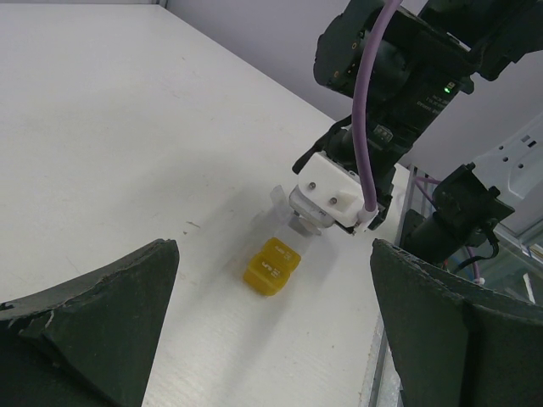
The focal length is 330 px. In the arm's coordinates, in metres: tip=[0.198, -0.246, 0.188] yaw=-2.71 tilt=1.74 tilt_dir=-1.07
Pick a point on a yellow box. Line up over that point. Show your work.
Yellow box: pixel (273, 265)
Going straight down, the gripper lands at: (184, 386)
Offset right in the picture ≈ 0.060 m
Offset up in the picture ≈ 0.116 m
Picture right, in the arm's axes = (cos(yaw), sin(yaw)) = (cos(-2.71), sin(-2.71)) = (-0.908, -0.418)
Picture up, in the arm's axes = (-sin(yaw), cos(yaw)) = (0.418, -0.908)
Move = offset right × picture right + offset up × picture up = 0.060 × (-0.908, -0.418) + 0.116 × (0.418, -0.908) = (-0.006, -0.130) m
New position = tip + move = (0.198, -0.246) + (-0.006, -0.130) = (0.192, -0.376) m
Distance to move = √((-0.006)² + (-0.130)²) = 0.130 m
Lined up already (within 0.02 m)? 0.130 ≥ 0.02, so no
